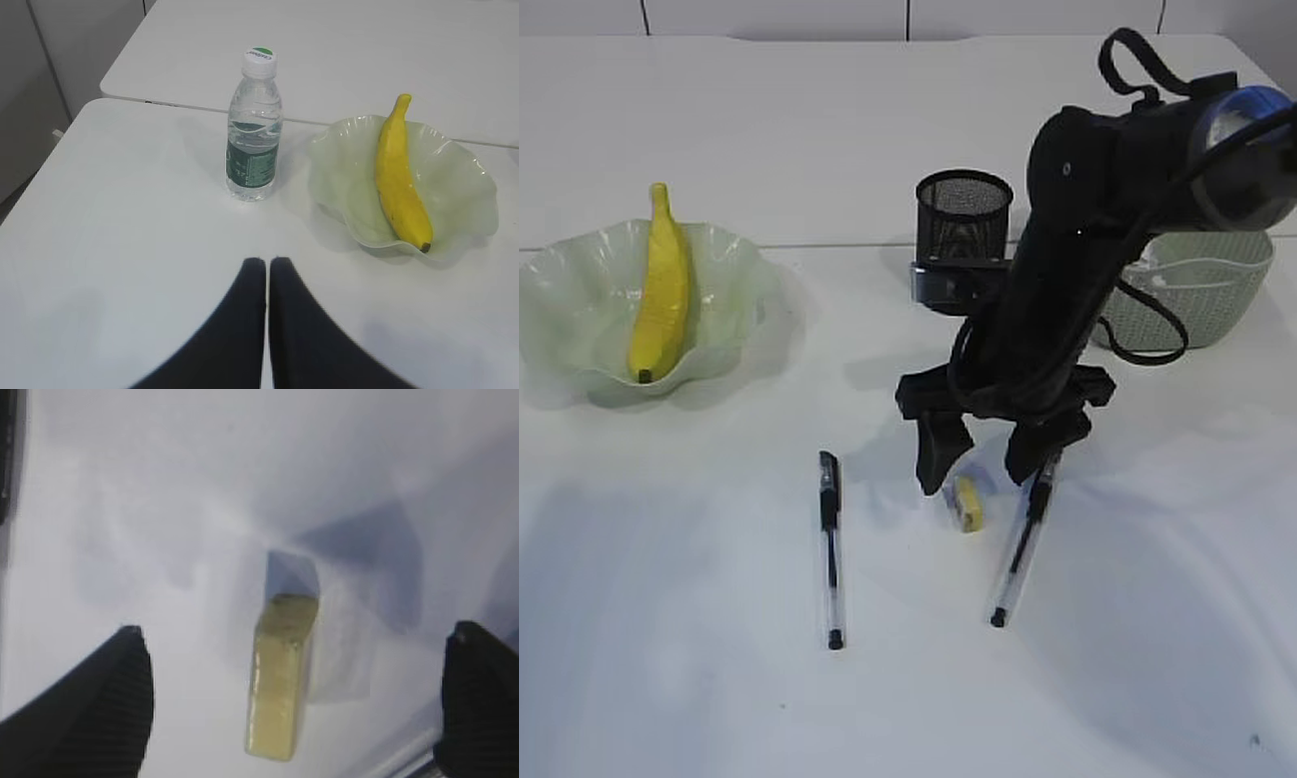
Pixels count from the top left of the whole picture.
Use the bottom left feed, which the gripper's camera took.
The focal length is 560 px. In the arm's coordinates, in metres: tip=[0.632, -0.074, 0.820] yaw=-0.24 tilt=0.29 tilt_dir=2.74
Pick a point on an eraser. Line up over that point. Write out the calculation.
Eraser: at (277, 687)
Where the gripper would land: (297, 632)
Gap right in the image ≈ -0.003 m
Gap up in the image ≈ -0.012 m
Image right, in the arm's axes = (cos(yaw), sin(yaw)) = (cos(-0.24), sin(-0.24)) = (0.971, -0.238)
Image up, in the arm's axes = (-sin(yaw), cos(yaw)) = (0.238, 0.971)
Move = gap right · image right + gap up · image up = -0.003 · (0.971, -0.238) + (-0.012) · (0.238, 0.971) = (-0.006, -0.011) m
New position = tip + move = (0.632, -0.074) + (-0.006, -0.011) = (0.626, -0.085) m
Length of the move = √((-0.006)² + (-0.011)²) = 0.013 m
Lined up already (within 0.02 m)? 0.013 < 0.02, so yes
